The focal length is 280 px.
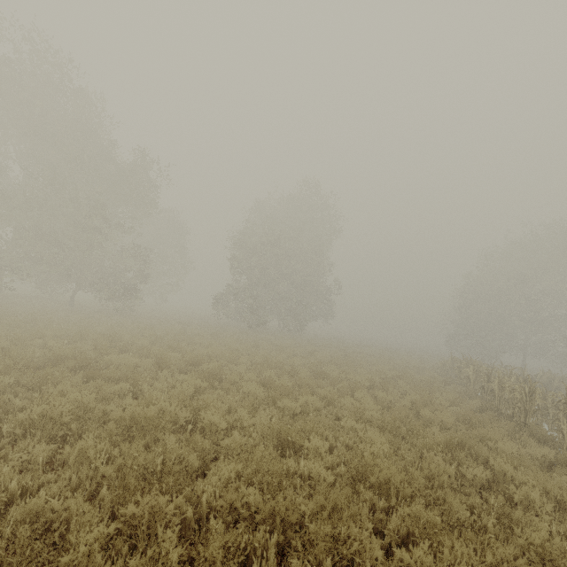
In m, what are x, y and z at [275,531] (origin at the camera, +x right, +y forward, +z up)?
(-0.10, 3.39, -2.96)

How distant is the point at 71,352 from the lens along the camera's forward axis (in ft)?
28.4

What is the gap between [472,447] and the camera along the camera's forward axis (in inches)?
267

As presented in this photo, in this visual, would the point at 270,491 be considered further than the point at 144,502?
Yes

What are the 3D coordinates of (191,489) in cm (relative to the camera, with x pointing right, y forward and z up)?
(-134, 415, -301)

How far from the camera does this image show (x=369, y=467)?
4.63 metres

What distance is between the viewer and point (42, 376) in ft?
21.2

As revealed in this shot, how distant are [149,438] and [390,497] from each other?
4041mm

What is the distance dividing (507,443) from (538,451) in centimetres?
113

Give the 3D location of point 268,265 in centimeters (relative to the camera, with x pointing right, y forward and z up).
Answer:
(-153, 2966, 190)

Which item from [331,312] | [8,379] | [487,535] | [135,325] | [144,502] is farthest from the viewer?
[331,312]

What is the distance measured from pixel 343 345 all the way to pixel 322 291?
656cm

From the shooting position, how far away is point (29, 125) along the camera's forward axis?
2044cm

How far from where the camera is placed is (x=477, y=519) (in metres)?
4.27

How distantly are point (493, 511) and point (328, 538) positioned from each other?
10.8 ft

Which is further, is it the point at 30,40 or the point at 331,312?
the point at 331,312

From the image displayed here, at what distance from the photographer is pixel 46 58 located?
19.5 meters

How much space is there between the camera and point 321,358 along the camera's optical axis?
664 inches

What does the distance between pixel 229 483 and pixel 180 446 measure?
1086mm

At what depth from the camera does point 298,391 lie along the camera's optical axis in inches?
365

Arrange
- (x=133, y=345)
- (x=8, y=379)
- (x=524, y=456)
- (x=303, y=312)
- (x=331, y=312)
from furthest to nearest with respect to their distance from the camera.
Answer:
(x=331, y=312) > (x=303, y=312) > (x=133, y=345) > (x=524, y=456) > (x=8, y=379)

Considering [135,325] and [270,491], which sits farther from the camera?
[135,325]
